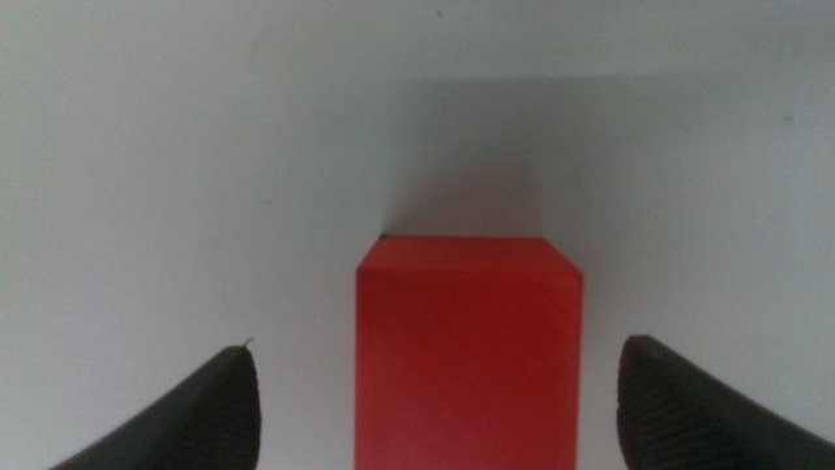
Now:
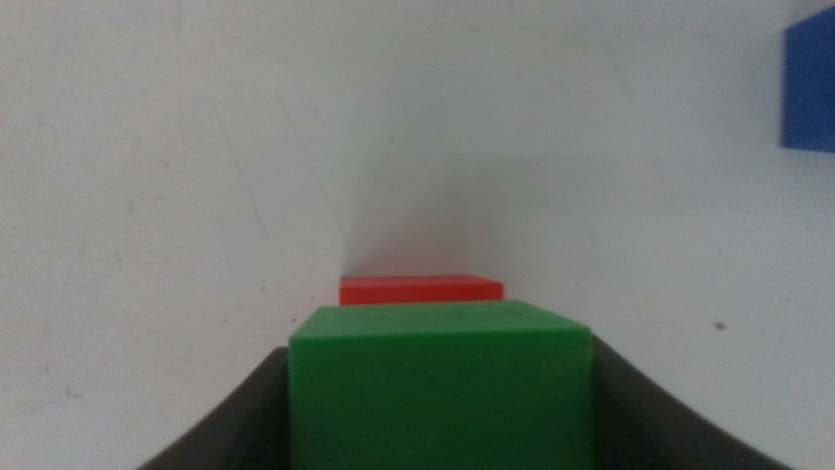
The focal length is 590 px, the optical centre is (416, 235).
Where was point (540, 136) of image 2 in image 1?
out of view
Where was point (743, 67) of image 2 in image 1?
out of view
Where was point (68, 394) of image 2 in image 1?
out of view
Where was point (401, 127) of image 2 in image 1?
out of view
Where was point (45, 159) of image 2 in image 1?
out of view
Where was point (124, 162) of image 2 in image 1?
out of view
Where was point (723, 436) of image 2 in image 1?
on the gripper
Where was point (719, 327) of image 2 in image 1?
out of view
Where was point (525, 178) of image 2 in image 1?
out of view
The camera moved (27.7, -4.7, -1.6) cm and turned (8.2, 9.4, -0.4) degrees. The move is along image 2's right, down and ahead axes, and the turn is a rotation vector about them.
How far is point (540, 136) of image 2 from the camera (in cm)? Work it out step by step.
Match in image 1: out of view, so can't triangulate
Estimated depth ≈ 23.8 cm
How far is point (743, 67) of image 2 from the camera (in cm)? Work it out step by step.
Match in image 1: out of view, so can't triangulate
Estimated depth ≈ 25.0 cm
